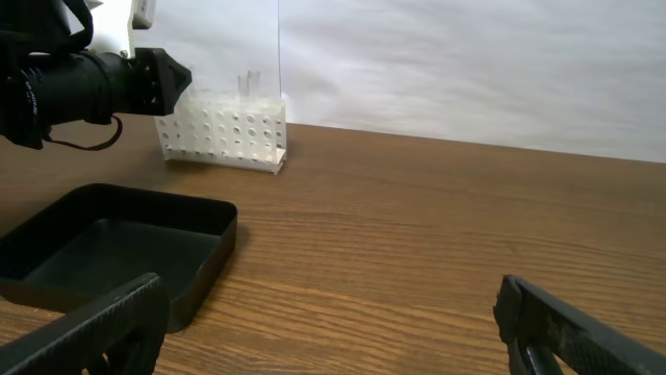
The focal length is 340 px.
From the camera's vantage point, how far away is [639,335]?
0.967 ft

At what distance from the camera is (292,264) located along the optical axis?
34.8 centimetres

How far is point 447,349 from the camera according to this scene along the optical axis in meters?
0.275

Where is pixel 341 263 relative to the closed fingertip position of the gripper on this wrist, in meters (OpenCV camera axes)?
(0.010, 0.044, 0.253)

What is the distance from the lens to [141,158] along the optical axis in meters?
0.516

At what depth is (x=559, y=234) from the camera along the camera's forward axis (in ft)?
1.343

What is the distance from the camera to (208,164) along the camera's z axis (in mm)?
512

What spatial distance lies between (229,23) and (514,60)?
47.4 centimetres

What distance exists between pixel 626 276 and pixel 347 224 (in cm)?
30.1

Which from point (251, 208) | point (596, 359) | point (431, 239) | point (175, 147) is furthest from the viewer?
point (175, 147)

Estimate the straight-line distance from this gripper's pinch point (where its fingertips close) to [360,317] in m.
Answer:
0.215

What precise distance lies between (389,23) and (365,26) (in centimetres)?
3.8

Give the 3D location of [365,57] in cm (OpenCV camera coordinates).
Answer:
(5.8, -22.4, 57.4)

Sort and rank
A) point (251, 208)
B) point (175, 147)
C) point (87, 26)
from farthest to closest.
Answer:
point (175, 147) → point (251, 208) → point (87, 26)

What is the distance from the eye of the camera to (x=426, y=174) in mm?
515

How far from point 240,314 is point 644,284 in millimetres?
403

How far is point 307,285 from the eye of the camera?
12.75 inches

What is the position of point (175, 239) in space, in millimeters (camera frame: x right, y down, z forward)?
(-168, 52, 365)

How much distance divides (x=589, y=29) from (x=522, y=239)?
1.146ft

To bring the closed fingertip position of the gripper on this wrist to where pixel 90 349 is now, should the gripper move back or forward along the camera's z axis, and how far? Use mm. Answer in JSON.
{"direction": "back", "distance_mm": 30}

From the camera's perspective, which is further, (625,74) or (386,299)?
(625,74)

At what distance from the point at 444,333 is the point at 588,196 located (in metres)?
0.356

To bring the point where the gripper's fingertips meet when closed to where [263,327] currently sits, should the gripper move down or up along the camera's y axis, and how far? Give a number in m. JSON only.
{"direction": "down", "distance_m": 0.084}

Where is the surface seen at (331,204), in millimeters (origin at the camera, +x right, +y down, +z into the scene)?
(0, 18, 439)

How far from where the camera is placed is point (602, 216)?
0.445 m

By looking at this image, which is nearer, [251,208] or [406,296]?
[406,296]

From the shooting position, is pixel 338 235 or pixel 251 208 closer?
pixel 338 235
